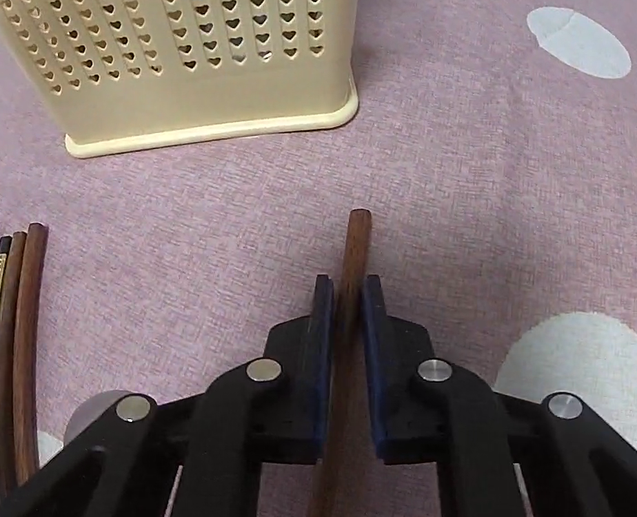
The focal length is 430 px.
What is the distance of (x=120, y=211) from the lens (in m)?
0.151

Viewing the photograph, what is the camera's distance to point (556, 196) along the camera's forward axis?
14.5 cm

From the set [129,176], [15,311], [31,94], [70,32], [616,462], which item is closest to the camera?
[616,462]

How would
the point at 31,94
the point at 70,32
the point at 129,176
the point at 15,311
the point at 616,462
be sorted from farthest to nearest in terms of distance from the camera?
the point at 31,94, the point at 129,176, the point at 15,311, the point at 70,32, the point at 616,462

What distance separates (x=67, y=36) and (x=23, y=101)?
112mm

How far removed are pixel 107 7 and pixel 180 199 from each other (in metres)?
0.074

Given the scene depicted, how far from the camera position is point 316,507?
106mm

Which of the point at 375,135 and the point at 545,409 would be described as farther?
the point at 375,135

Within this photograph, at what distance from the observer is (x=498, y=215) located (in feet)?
0.468

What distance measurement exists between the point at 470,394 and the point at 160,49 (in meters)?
0.132

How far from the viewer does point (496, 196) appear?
0.479 feet

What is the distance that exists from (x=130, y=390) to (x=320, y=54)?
0.421 ft

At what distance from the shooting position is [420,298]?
13.2 cm

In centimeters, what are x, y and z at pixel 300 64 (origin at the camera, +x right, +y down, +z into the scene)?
(-0.7, -6.7, 13.6)

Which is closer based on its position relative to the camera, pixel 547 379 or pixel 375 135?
pixel 547 379

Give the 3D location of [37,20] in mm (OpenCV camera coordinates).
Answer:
(-95, -72, 100)

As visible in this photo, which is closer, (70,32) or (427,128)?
(70,32)

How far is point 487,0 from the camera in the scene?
20.3cm

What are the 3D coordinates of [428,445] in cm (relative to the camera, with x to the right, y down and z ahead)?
(1.8, 3.4, 6.8)

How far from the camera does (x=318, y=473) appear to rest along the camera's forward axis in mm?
110

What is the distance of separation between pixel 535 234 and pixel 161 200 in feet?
0.456

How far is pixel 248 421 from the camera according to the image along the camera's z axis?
6.8 centimetres

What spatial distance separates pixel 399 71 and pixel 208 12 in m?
0.098
